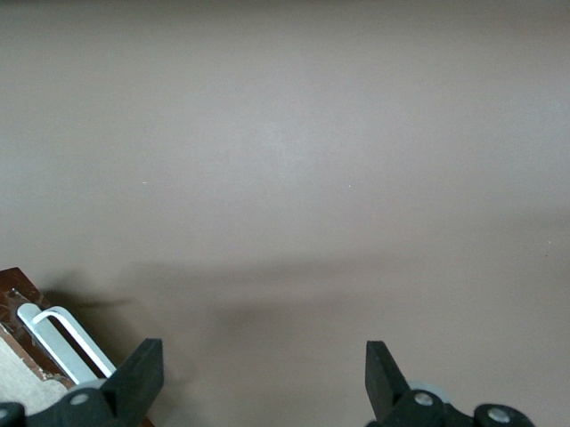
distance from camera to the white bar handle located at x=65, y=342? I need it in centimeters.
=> 41.3
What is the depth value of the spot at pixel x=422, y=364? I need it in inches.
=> 23.4
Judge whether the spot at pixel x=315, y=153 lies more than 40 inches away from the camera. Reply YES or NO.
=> NO.
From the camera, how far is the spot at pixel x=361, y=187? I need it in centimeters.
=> 55.9
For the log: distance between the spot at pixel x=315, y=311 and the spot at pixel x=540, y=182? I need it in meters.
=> 0.425
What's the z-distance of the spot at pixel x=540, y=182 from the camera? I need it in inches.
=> 22.1
